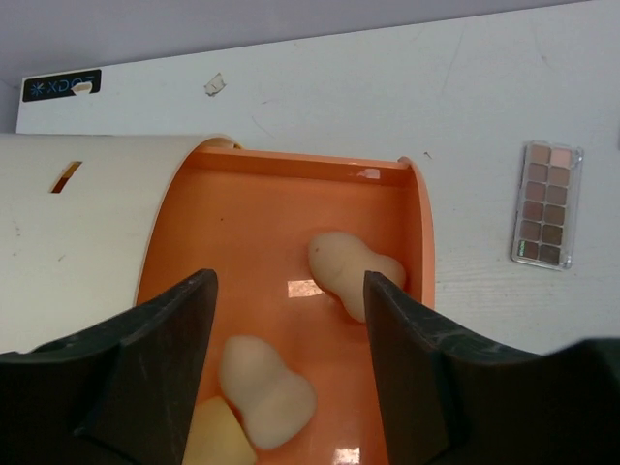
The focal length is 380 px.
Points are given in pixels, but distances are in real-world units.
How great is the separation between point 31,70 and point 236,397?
53.8cm

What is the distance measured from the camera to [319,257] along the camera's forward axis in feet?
0.674

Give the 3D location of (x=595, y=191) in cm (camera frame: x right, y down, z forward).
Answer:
(29.8, -4.6, 38.3)

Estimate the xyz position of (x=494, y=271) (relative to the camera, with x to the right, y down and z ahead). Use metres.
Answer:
(0.192, 0.035, 0.378)

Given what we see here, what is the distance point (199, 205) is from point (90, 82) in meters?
0.374

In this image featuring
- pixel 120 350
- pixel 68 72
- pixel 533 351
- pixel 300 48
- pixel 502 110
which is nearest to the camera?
pixel 120 350

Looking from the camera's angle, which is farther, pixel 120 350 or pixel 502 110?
pixel 502 110

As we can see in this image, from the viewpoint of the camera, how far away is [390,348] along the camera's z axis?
0.343 ft

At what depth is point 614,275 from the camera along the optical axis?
36.4 cm

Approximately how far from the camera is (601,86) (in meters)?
0.406

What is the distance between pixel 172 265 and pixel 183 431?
0.425 ft

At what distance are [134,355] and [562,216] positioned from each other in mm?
423

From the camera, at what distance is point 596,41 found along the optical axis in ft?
1.369

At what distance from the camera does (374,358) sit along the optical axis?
0.429 feet

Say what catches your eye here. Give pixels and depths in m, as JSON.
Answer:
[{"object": "table", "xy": [465, 87], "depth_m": 0.424}, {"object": "long palette", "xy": [549, 205], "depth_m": 0.381}, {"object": "cream cylinder", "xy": [87, 213], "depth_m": 0.169}]

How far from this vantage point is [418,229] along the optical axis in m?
0.179

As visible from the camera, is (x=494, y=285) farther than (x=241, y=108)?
No

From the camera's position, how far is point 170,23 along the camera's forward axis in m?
0.434
